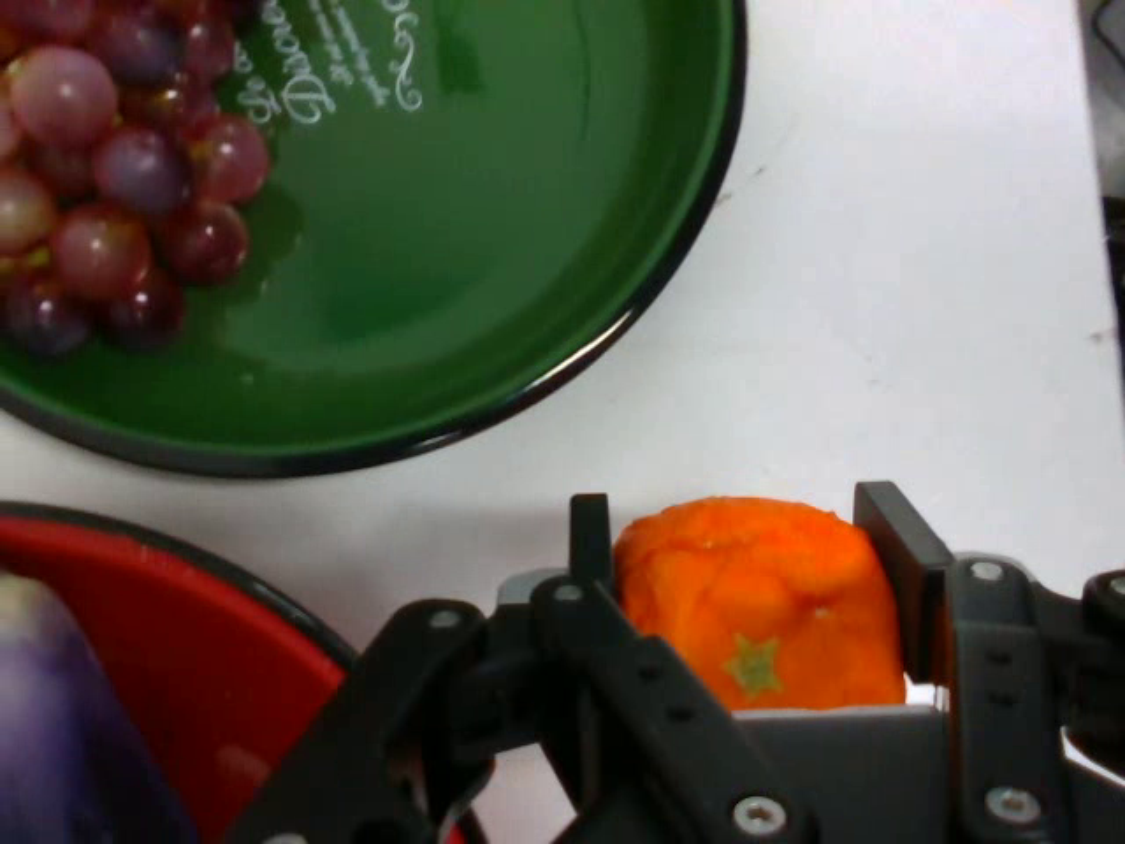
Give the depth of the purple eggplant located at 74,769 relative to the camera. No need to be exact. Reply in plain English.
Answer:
The distance from the camera to the purple eggplant located at 74,769 comes out to 20 centimeters.
